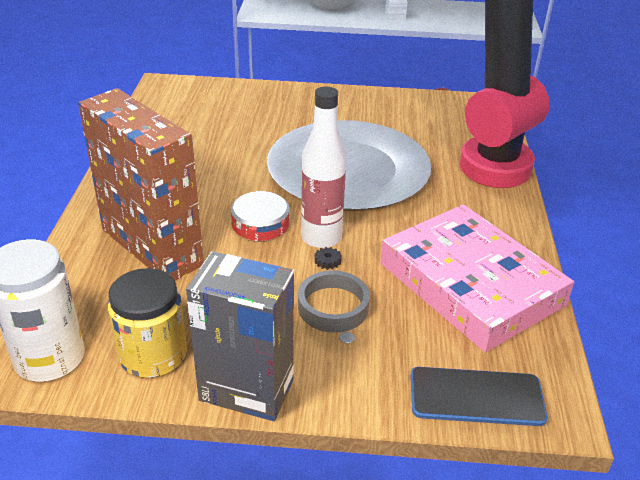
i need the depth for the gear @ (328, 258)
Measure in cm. roughly 104.0 cm
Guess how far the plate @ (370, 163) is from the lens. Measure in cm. roughly 124.9 cm
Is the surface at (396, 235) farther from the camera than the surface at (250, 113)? no
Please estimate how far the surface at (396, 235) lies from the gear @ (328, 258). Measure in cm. roughly 9.9 cm
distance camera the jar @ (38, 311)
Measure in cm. roughly 80.0 cm
